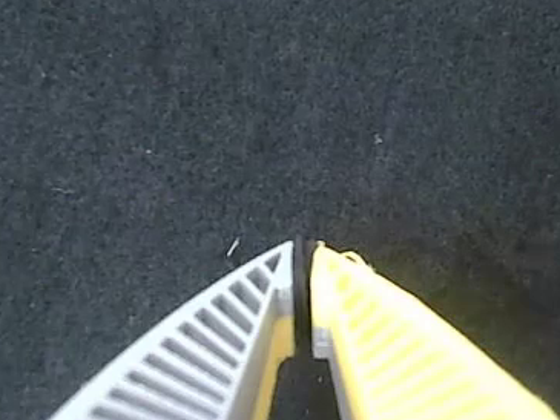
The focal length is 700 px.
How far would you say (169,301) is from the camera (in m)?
0.15

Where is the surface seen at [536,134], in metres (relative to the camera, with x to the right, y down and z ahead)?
(0.062, -0.018, 0.164)

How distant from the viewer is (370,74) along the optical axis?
0.17 metres

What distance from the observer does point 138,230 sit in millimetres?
157

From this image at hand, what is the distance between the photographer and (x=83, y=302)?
0.15 meters

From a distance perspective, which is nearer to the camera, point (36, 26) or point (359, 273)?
point (359, 273)

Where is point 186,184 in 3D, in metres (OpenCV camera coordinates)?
(-0.021, -0.006, 0.159)

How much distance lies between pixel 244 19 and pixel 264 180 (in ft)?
0.13

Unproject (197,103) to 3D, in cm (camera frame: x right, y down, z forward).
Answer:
(-1.9, -2.5, 16.2)

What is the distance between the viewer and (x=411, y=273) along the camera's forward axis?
158 millimetres

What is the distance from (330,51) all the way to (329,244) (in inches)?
1.84

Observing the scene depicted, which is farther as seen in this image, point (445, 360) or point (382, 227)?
point (382, 227)

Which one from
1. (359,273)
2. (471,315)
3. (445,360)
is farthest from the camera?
(471,315)

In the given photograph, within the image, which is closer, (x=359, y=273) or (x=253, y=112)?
(x=359, y=273)

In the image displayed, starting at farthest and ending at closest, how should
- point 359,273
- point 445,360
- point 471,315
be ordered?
1. point 471,315
2. point 359,273
3. point 445,360

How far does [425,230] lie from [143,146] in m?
0.07

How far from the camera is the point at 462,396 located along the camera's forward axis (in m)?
0.09

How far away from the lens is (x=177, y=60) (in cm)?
16.4

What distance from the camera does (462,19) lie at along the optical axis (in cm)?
16.8

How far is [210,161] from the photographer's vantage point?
0.16 m

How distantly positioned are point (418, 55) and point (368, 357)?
0.289 feet

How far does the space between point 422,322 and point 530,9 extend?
100 mm

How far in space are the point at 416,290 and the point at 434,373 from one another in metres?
0.06
